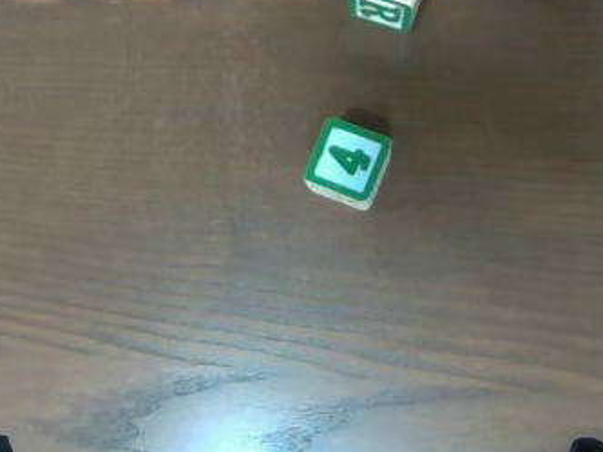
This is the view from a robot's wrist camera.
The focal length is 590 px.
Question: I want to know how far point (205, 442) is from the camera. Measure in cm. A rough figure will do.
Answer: about 28 cm

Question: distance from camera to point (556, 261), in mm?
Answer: about 267 mm

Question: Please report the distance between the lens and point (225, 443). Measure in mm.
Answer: about 276 mm

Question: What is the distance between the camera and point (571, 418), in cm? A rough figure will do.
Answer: about 26 cm

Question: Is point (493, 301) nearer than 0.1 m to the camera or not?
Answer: no

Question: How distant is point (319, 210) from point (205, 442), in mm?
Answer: about 124 mm

